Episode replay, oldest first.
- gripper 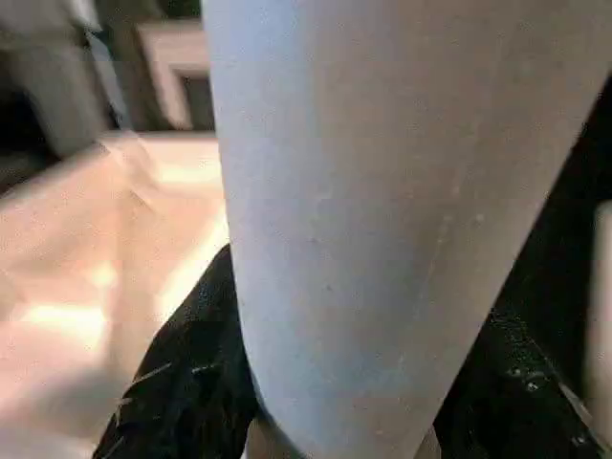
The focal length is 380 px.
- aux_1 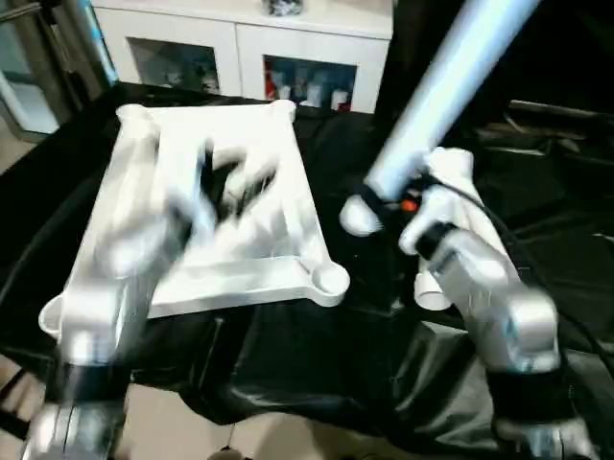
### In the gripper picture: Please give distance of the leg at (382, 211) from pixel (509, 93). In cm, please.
Roughly 1.8 cm.

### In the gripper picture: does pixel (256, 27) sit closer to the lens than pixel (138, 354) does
Yes

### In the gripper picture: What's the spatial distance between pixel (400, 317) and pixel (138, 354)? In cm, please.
Just about 22.0 cm.

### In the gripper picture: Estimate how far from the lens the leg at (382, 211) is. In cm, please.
It's 4.5 cm away.

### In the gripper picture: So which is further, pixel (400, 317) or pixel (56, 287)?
Pixel (56, 287) is more distant.

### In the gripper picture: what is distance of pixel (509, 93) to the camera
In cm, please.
3.7 cm or so.

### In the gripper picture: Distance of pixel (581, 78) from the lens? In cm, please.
I'd estimate 3.9 cm.

